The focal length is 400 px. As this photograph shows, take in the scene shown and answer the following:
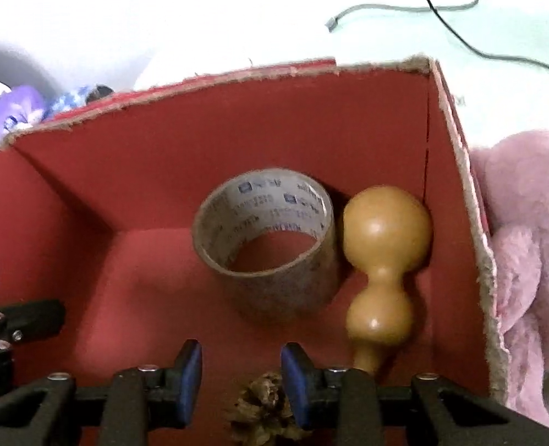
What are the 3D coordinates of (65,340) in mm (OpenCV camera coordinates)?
(-164, 91, 282)

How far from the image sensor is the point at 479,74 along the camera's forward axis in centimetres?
36.7

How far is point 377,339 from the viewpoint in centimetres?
20.4

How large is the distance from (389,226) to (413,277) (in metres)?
0.045

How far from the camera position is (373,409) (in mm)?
74

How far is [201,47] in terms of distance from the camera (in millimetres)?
539

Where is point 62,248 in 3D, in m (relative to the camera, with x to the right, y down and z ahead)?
(-0.176, 0.019, 0.310)

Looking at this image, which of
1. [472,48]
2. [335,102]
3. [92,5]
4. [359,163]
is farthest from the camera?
[92,5]

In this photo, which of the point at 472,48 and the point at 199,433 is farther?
the point at 472,48

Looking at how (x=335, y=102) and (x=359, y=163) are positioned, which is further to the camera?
(x=359, y=163)

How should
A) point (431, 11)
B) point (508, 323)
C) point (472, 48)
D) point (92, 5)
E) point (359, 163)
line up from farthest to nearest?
point (92, 5), point (431, 11), point (472, 48), point (359, 163), point (508, 323)

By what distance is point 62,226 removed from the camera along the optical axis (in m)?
0.312

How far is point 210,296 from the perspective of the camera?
0.278 metres

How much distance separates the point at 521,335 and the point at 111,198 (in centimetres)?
28.8

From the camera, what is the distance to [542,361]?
0.403ft

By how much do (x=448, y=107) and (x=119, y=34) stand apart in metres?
0.615

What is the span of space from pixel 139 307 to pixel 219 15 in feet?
1.536

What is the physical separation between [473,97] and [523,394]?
310 millimetres

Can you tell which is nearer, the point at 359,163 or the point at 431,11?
the point at 359,163

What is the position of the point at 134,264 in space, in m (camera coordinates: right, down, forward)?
(-0.112, 0.032, 0.314)

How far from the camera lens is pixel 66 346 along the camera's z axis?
278 mm

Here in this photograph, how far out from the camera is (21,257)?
265 millimetres

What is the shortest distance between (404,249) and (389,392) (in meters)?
0.144
